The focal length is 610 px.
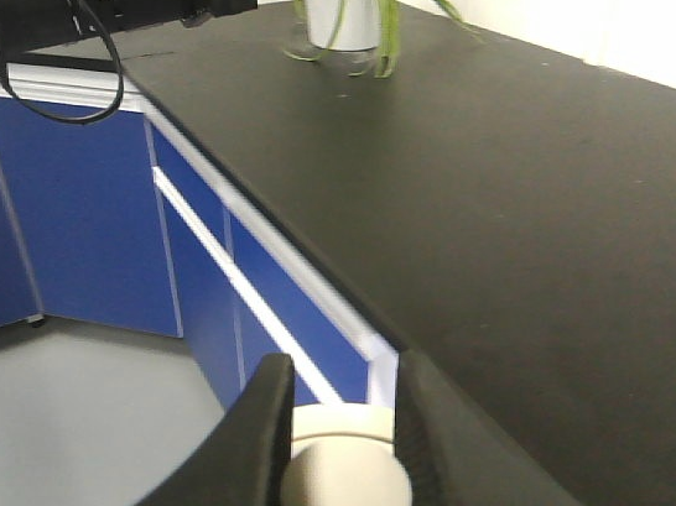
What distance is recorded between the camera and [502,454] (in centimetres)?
8.5

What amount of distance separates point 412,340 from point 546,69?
0.77 m

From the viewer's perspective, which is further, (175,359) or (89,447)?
(175,359)

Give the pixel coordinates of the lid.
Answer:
[339, 426]

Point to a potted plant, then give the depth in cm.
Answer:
(348, 9), 109.0 cm

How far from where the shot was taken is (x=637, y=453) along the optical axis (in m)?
0.41

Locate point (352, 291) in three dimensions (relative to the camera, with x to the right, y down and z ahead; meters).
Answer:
(0.013, 0.035, 0.551)

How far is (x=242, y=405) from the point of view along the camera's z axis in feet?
0.33

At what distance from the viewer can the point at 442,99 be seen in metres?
0.96

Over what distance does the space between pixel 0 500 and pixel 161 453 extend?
1.079 feet

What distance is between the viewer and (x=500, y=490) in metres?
0.07

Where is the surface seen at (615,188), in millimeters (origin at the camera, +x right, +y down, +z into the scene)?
(329, -76, 726)

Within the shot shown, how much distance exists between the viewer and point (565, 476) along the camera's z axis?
39.0cm

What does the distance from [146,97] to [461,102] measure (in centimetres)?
50.4

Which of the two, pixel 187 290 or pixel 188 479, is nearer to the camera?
pixel 188 479

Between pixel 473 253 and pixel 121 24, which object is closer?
pixel 121 24

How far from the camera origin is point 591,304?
0.54m

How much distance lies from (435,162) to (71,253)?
1.10 meters

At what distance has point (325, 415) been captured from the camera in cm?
11.7
